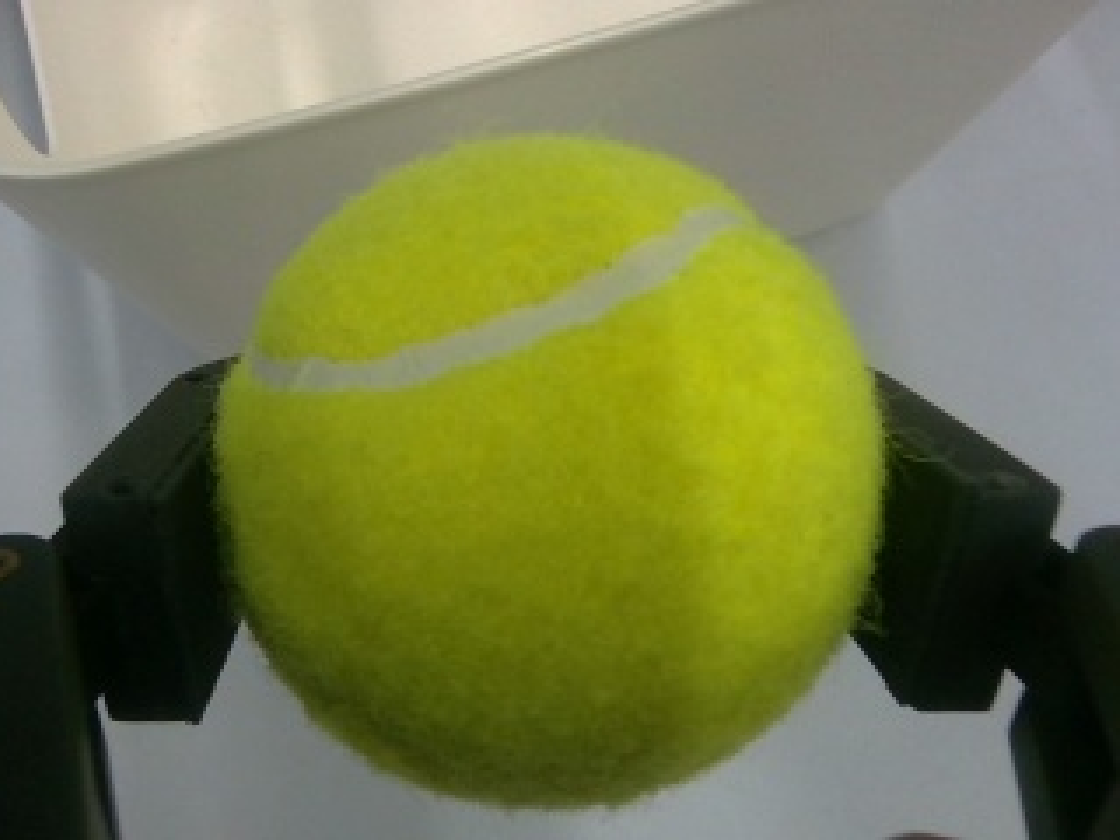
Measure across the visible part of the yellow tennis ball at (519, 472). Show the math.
True span ≈ 6.5 cm
Opposite edges: (218, 472), (883, 472)
Apparent span = 883 - 218 = 665 px
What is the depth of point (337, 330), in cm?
6.9
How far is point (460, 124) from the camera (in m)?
0.115
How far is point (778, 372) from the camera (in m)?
0.066
